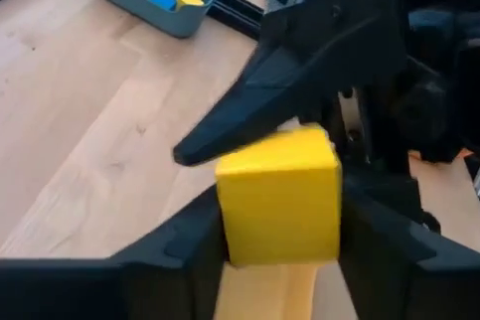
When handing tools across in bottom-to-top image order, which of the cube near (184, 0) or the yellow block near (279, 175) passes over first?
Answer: the yellow block
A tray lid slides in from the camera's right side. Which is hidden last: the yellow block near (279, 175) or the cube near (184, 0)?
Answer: the cube
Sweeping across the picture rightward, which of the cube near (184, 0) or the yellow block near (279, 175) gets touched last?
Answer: the yellow block
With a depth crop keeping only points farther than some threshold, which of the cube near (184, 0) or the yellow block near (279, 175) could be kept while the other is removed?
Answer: the cube
